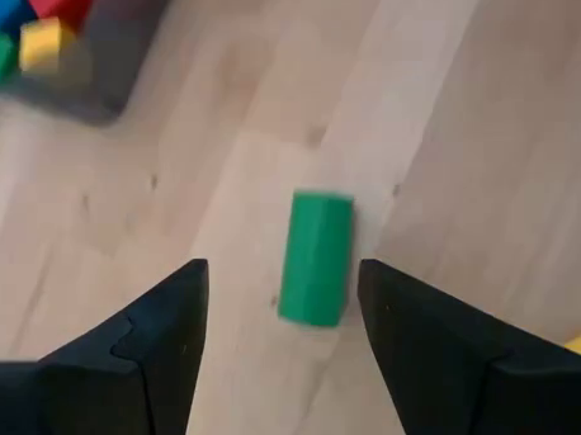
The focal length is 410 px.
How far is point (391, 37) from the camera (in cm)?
21.6
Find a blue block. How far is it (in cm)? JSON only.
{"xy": [4, 6], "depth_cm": 26.3}
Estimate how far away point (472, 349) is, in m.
0.061
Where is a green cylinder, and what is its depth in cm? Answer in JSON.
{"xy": [320, 233], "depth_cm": 18.4}
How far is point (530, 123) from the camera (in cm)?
19.0
